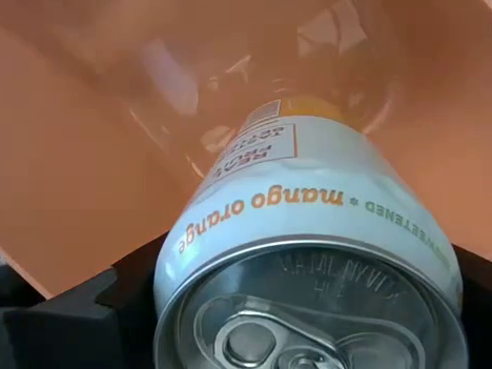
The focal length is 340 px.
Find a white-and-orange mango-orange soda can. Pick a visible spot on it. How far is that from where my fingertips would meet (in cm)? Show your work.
Where the fingertips would meet: at (297, 241), depth ≈ 11.0 cm
White-and-orange mango-orange soda can: at (308, 266), depth ≈ 6.0 cm
Ahead = object depth - fingertip depth = 6.0 - 11.0 = -5.0 cm
Right of the fingertips ≈ -0.3 cm
Down from the fingertips ≈ -0.4 cm
Distance = √(ahead² + right² + down²) = √((-5.0)² + (-0.3)² + (-0.4)²) = 5.0 cm
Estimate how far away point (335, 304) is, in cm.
6.3
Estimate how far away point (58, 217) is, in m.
0.14
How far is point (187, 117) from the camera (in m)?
0.21
